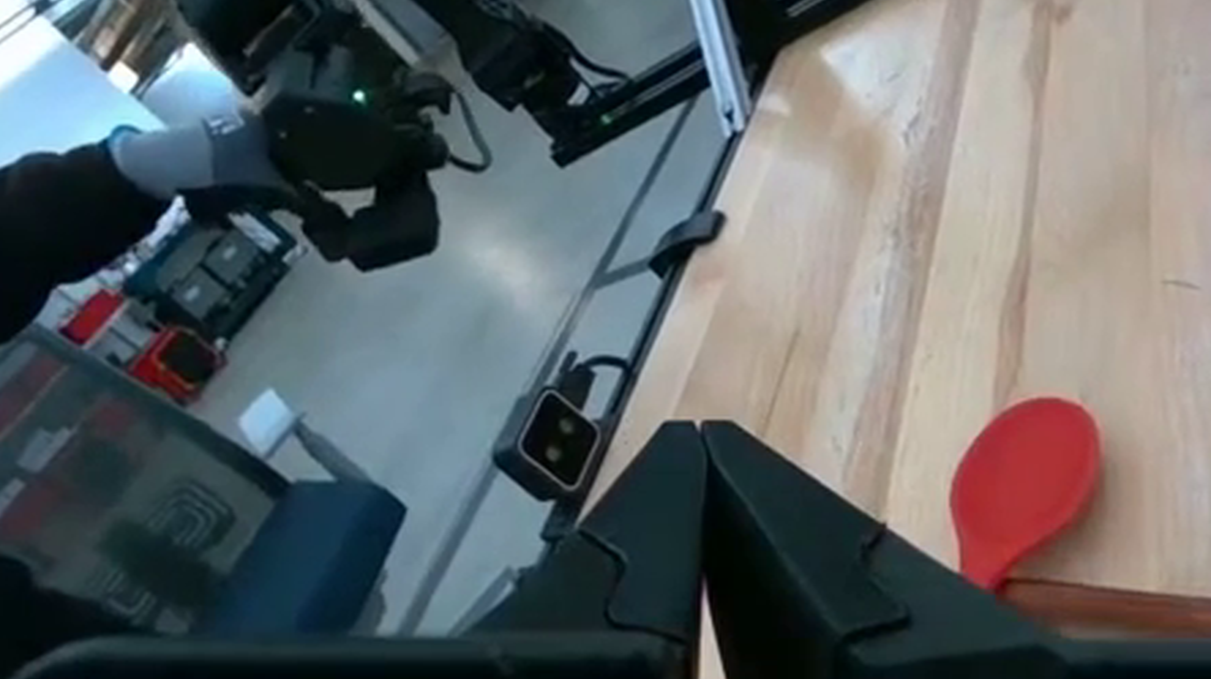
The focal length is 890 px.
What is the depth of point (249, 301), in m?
5.378
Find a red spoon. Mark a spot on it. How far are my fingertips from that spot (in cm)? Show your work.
Where the fingertips would meet: pixel (692, 456), depth: about 10.9 cm
Red spoon: pixel (1029, 464), depth: about 28.6 cm
Forward = object depth - fingertip depth = 28.6 - 10.9 = 17.7 cm
Right of the fingertips: about 12.7 cm
Down from the fingertips: about 3.3 cm
Distance = sqrt(forward^2 + right^2 + down^2) = sqrt(17.7^2 + 12.7^2 + 3.3^2) = 22.0 cm
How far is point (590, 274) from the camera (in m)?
2.790
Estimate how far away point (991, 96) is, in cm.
47.3
